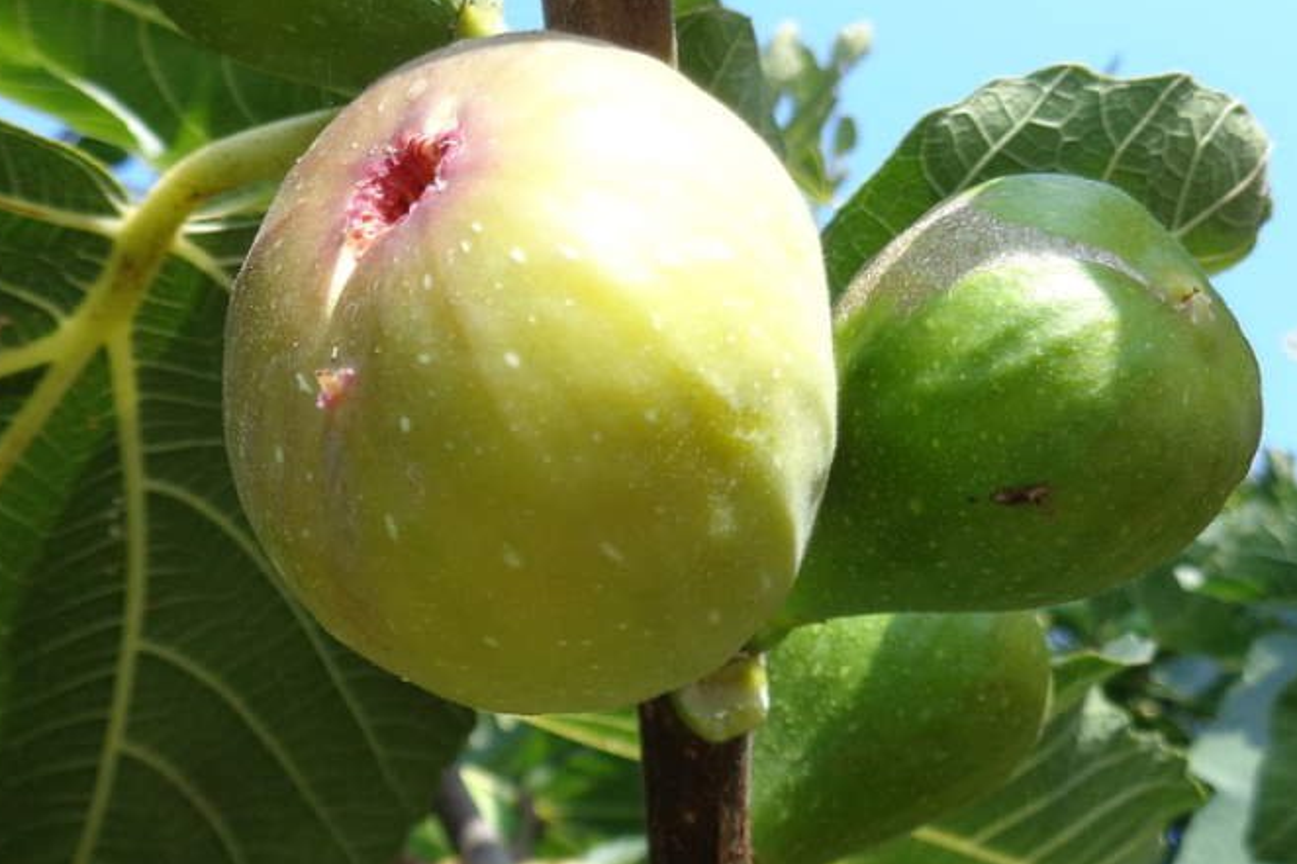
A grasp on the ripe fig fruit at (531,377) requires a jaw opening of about 45 mm.
